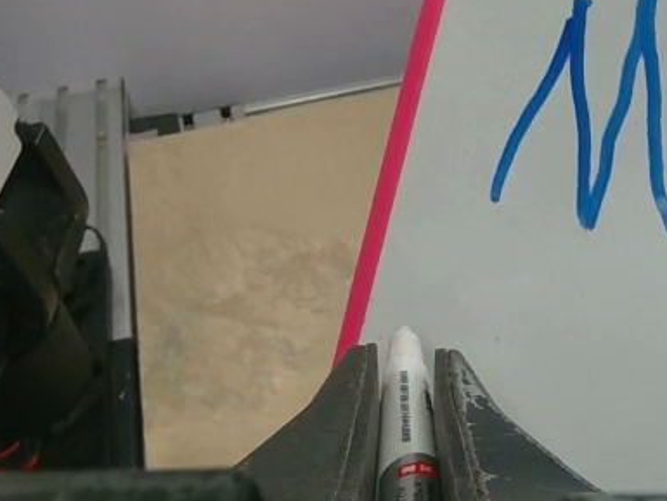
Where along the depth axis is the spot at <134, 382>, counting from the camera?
40.9 cm.
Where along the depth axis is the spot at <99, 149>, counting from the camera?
55.6 cm.
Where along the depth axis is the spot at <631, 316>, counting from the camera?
18.3 cm.
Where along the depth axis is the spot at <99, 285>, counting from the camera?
45.4 cm.
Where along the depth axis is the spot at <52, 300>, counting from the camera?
31.3 cm.
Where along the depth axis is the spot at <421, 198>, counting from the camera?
20.5 cm.
